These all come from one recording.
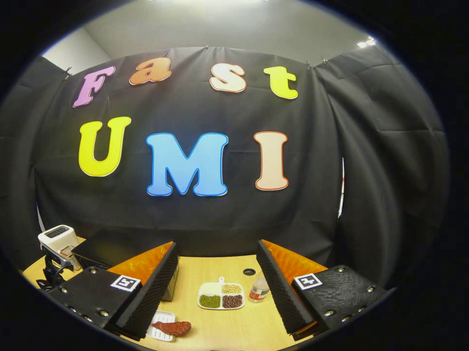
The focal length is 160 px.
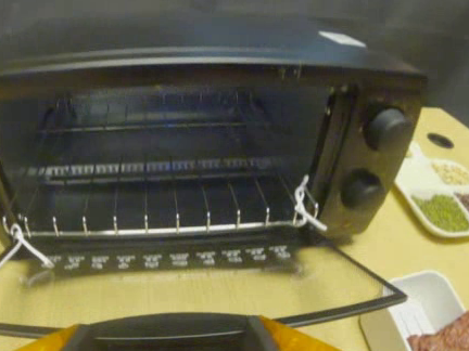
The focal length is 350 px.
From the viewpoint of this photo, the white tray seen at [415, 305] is 10.5 inches away.
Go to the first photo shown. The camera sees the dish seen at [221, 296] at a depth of 14.6 inches.
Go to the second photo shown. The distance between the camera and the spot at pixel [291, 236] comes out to 12.5 inches.
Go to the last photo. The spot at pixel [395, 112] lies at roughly 9.2 inches from the camera.
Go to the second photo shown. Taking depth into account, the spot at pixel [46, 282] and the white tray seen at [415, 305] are 13.0 inches apart.
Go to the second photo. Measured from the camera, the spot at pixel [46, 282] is 9.8 inches away.
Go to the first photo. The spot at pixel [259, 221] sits 27.3 inches from the camera.
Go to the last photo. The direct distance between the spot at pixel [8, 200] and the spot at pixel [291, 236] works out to 9.8 inches.
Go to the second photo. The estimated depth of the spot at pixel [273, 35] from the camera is 10.7 inches.
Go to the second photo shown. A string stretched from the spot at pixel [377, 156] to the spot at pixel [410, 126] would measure 1.5 inches.
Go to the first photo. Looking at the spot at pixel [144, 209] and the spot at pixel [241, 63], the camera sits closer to the spot at pixel [144, 209].
